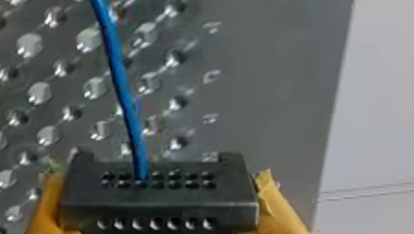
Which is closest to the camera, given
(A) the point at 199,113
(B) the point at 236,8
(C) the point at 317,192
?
(B) the point at 236,8

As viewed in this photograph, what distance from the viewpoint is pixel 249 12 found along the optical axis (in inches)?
7.52

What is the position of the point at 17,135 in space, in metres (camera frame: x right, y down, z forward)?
(-0.071, 0.007, 0.203)

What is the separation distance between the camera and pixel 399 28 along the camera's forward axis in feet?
2.726

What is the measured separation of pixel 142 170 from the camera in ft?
0.419

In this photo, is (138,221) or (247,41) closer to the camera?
(138,221)

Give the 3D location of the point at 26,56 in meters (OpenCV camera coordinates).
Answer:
(-0.061, -0.021, 0.184)

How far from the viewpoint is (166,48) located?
0.193m

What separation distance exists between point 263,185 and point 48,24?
0.092 m

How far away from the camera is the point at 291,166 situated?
0.784 feet

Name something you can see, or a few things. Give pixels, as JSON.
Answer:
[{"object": "cable", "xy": [111, 36]}]

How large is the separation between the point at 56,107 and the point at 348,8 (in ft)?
0.358

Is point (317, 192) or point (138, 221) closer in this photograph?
point (138, 221)

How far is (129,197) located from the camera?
4.70 inches

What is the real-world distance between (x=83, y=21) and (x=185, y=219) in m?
0.089

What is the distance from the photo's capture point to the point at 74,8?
177 millimetres

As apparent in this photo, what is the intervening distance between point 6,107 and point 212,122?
78 millimetres

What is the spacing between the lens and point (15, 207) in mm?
225
